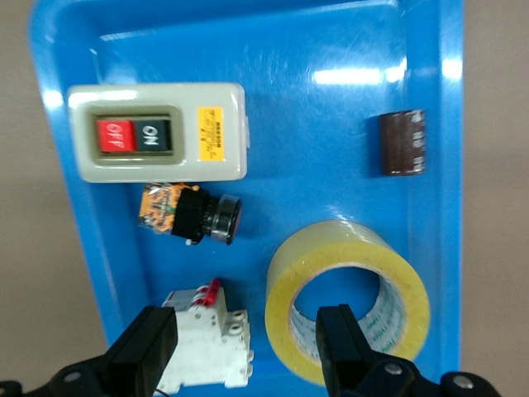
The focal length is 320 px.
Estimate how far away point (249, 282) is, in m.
0.261
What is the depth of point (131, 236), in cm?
24.5
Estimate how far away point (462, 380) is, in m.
0.087
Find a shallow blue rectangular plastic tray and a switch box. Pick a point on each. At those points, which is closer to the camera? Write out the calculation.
Shallow blue rectangular plastic tray: pixel (388, 54), depth ~ 22.1 cm
Switch box: pixel (142, 132), depth ~ 18.2 cm
Depths: 18.2 < 22.1
Closer to the camera: switch box
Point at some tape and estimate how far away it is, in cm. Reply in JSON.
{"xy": [395, 326], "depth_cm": 22.9}
